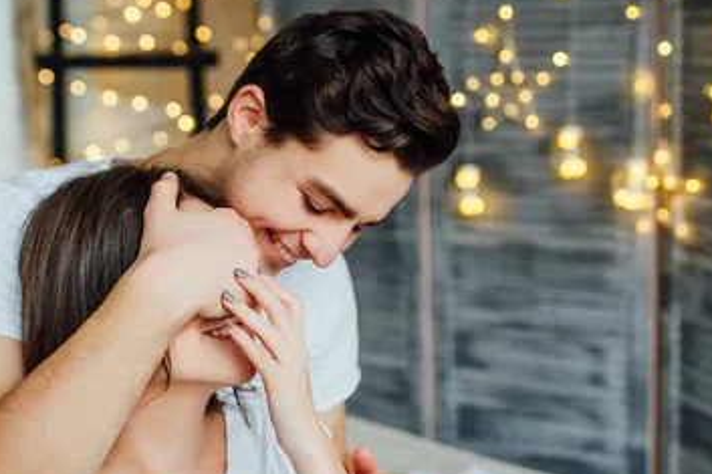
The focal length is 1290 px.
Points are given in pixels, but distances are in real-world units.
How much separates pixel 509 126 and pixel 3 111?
1702 millimetres

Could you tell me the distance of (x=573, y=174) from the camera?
10.4ft

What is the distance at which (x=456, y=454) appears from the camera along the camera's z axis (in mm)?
3471

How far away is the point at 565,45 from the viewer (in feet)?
10.4

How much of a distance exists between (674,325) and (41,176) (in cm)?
186

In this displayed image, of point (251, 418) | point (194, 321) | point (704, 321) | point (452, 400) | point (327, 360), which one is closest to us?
point (194, 321)

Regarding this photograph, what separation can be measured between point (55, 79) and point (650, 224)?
6.31 feet

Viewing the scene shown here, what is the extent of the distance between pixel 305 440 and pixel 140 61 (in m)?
2.86

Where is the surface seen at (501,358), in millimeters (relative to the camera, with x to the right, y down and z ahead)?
(387, 323, 3441)

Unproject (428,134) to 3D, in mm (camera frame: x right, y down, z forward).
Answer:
(86, -122, 1540)

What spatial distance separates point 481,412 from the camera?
3517 mm

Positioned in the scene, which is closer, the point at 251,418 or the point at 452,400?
the point at 251,418

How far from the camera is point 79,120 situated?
13.6 feet

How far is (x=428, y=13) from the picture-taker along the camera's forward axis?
3.45m

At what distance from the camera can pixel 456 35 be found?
3.39 meters

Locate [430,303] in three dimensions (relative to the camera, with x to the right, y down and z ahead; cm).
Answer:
(21, 19, 359)

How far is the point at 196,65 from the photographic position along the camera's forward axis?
3.96 meters

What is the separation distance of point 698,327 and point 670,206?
11.4 inches

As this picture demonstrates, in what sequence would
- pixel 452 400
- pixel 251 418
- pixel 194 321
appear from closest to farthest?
pixel 194 321
pixel 251 418
pixel 452 400

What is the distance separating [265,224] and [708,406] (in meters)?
1.71

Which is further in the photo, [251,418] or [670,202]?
[670,202]

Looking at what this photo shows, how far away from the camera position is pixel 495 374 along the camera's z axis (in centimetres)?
346
